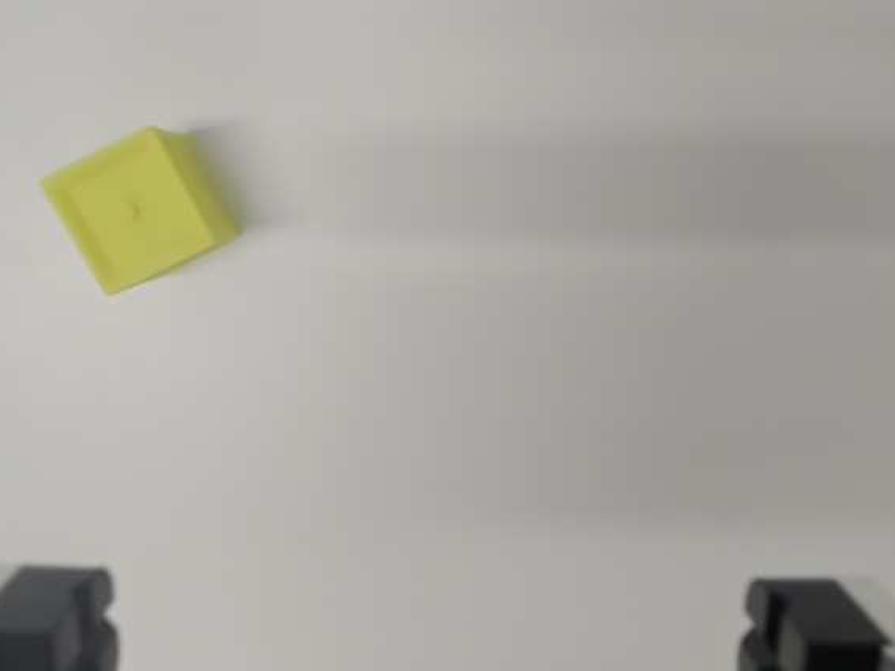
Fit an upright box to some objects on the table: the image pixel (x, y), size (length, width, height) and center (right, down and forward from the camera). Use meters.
1. yellow cube: [144, 204], [0.058, 0.055, 0.051], [-0.135, -0.058, 0.372] m

